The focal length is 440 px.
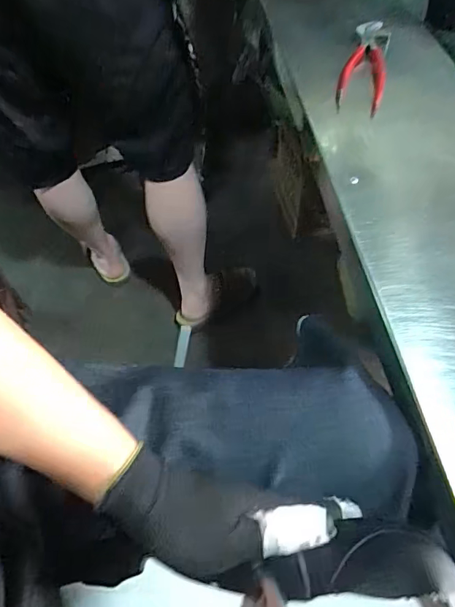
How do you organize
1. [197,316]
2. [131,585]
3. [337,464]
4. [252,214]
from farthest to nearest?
[197,316] → [252,214] → [337,464] → [131,585]

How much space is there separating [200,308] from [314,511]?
0.926 metres

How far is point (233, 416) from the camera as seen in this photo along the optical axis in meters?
0.363

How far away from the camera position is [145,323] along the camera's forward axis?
136.1cm

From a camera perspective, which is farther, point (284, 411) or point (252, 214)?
point (252, 214)

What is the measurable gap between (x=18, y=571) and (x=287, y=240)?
92.3 cm

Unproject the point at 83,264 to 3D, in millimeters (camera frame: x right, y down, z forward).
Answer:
(-406, -109, 1251)

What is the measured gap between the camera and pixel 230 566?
27.1 cm

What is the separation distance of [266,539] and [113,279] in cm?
109.5

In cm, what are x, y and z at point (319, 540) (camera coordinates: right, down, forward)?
(5.6, 14.4, 27.1)

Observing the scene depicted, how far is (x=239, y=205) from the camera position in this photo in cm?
108.6

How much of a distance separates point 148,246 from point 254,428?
0.916 m

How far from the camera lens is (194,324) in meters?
1.203

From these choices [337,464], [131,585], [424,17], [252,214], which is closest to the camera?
[131,585]

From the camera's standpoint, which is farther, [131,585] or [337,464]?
[337,464]

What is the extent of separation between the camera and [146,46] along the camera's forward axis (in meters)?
0.805

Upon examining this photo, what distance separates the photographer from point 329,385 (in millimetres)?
377

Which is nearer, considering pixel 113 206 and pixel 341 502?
pixel 341 502

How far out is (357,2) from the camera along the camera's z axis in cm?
100.3

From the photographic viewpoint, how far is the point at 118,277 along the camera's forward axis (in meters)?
1.275

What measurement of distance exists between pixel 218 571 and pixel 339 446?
0.435 ft

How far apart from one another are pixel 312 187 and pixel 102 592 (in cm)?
90.6

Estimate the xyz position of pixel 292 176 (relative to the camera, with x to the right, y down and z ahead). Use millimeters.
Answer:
(149, -289, 1014)
